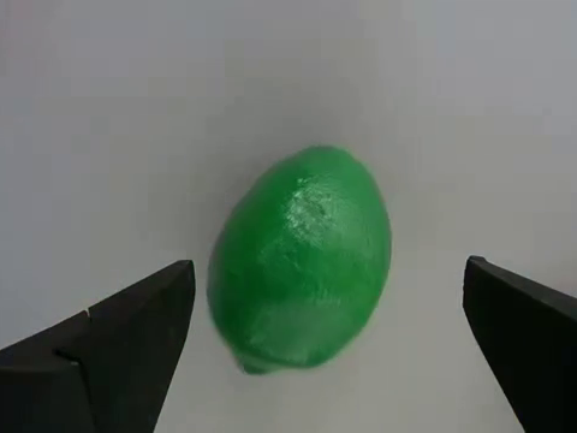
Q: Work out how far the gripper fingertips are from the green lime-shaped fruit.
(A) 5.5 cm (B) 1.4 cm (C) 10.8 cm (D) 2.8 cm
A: D
